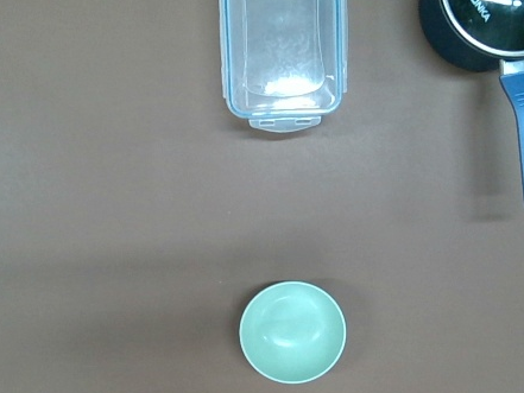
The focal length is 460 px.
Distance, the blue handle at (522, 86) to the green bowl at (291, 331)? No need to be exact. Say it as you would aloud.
Forty centimetres
